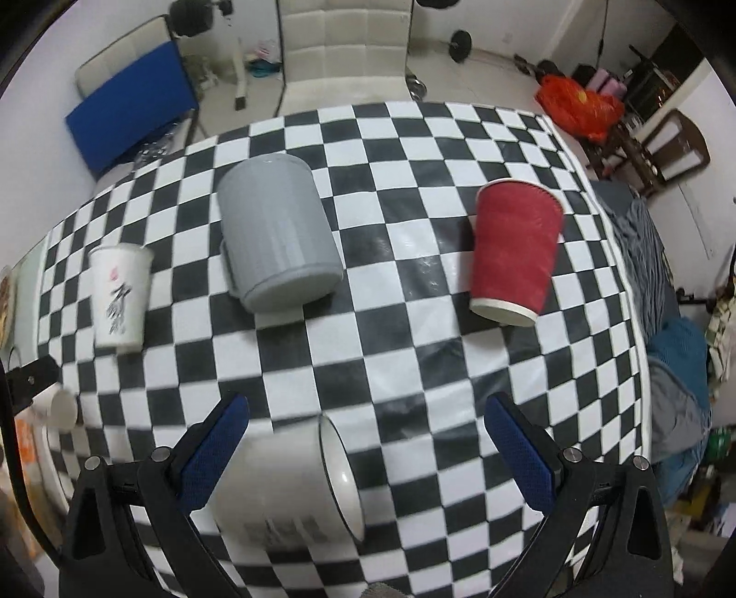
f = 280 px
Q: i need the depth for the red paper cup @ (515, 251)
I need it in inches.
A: 7.9
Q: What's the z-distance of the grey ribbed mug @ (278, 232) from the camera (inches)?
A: 6.9
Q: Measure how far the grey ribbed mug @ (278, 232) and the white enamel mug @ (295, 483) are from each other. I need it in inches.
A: 6.0
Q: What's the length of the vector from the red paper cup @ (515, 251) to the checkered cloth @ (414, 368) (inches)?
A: 5.1
